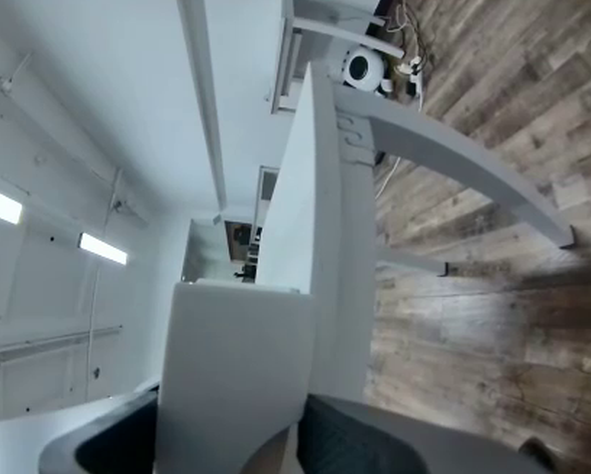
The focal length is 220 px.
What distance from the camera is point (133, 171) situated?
2.97 metres

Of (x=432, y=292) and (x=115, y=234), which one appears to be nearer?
(x=432, y=292)

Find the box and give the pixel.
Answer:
(233, 389)

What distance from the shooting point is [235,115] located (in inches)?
94.08

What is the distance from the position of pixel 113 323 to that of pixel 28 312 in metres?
2.12

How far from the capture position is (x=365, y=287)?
0.617 ft

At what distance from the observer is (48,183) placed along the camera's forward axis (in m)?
1.59

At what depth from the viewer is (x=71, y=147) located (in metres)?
1.80

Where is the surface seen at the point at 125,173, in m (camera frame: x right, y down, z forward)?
(-2.702, -1.218, 2.949)

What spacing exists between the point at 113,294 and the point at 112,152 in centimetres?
266.0

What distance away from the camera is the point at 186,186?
3567 mm

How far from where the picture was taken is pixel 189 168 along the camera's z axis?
313.6cm

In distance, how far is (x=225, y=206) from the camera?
14.967ft

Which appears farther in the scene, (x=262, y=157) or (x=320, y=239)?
(x=262, y=157)

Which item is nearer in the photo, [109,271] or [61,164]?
[61,164]

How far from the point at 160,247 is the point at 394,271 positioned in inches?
174.68

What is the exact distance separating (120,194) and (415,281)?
4.13 meters

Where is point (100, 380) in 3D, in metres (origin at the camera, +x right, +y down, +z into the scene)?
(-3.633, 2.670, 2.480)
